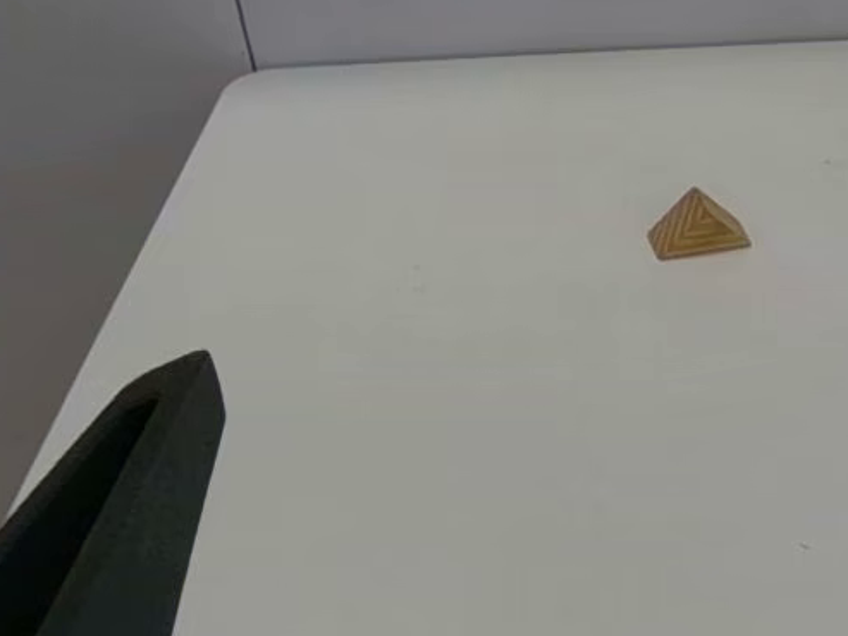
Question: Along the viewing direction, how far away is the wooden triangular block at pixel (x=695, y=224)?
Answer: 55.2 cm

